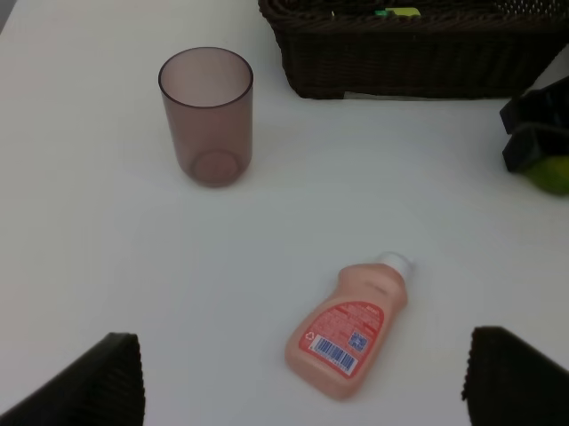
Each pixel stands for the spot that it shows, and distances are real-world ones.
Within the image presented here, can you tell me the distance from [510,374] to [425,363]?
0.297 meters

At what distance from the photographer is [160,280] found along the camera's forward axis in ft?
1.350

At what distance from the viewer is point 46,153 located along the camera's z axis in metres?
0.476

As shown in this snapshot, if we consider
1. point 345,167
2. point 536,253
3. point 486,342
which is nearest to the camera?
point 486,342

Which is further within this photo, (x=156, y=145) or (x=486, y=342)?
(x=156, y=145)

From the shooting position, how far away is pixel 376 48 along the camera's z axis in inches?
18.51

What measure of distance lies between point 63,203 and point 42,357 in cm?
13.1

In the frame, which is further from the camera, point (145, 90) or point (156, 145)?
point (145, 90)

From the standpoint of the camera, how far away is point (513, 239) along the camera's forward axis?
0.448m

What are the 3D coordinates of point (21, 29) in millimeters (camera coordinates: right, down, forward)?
(-279, -195, 568)

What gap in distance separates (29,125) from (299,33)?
0.257 m

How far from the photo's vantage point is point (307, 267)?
16.69 inches

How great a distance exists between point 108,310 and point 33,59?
0.975ft

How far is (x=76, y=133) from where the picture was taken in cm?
49.1

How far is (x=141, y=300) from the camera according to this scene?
0.401m

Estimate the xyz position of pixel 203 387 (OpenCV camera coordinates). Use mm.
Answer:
(-58, 116, 366)

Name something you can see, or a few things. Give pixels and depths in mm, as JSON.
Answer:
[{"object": "translucent mauve cup", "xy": [207, 115], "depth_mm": 385}, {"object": "pink white-capped bottle", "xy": [349, 327], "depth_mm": 363}, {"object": "dark brown basket", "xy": [409, 54], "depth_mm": 478}, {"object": "green-yellow fruit", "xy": [552, 173], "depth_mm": 448}, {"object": "white table", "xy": [89, 265], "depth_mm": 415}]

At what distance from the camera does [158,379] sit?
36.8cm
